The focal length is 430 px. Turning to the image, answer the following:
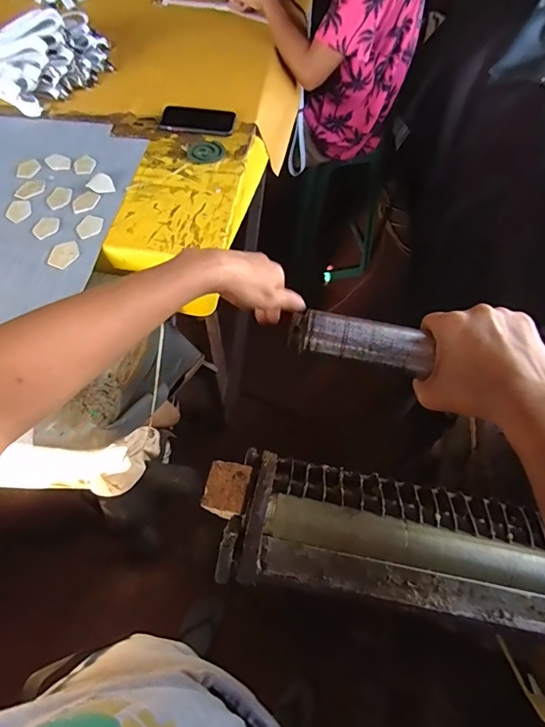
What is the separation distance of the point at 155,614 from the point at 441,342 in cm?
119.4

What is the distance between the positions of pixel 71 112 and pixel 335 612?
148.0 cm

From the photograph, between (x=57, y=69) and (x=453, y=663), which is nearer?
(x=57, y=69)

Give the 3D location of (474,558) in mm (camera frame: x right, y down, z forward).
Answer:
(149, 144, 317)

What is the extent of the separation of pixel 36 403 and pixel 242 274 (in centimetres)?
19.0

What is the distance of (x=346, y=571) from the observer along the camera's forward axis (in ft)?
1.05

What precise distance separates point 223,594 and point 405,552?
0.97 metres

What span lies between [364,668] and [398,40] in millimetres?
1680

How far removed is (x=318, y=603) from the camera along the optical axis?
131.2 centimetres

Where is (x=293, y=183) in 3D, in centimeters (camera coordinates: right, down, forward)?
(6.8, -59.4, 143.4)

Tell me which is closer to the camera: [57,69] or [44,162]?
[44,162]

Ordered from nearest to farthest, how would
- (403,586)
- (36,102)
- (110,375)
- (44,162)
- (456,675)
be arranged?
(403,586) < (110,375) < (44,162) < (36,102) < (456,675)

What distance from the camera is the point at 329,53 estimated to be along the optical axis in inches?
40.99

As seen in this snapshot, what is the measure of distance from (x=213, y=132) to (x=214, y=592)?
1.11 metres

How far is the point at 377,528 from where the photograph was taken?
0.33 meters

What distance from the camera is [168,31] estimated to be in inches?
46.93

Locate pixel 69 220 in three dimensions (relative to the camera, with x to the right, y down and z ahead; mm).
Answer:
(-346, -244, 738)

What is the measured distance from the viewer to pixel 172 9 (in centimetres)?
125.7

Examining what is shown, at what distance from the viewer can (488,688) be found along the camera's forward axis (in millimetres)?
962

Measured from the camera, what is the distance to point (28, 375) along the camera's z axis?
0.903ft

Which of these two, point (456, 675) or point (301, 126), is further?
point (301, 126)

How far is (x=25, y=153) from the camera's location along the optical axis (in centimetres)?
83.1

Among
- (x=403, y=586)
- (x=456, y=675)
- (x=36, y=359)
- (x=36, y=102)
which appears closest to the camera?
(x=36, y=359)
